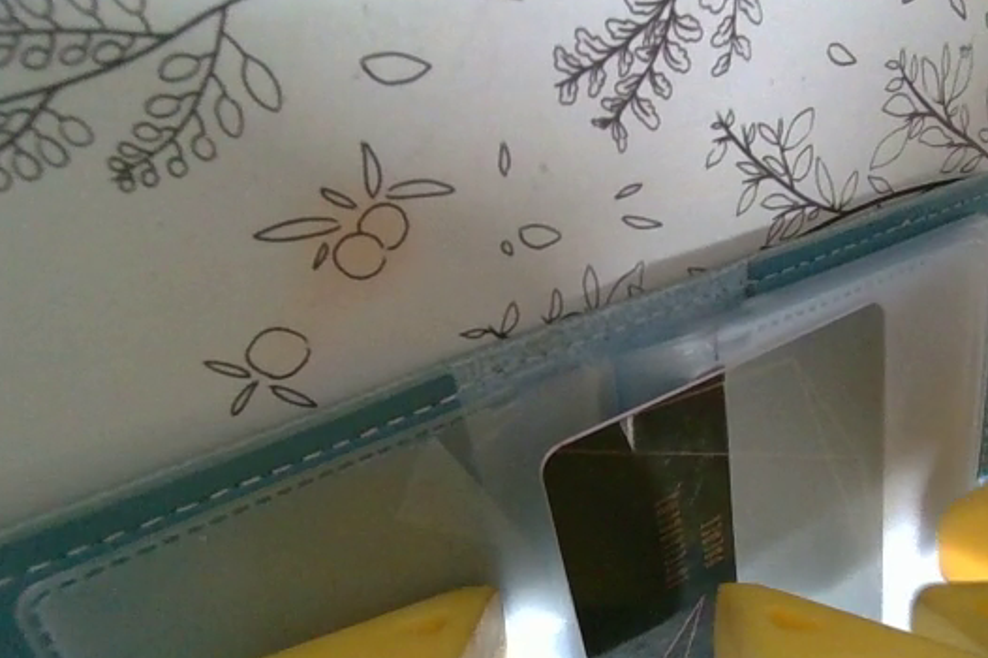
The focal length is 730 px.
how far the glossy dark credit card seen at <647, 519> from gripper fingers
1.4 centimeters
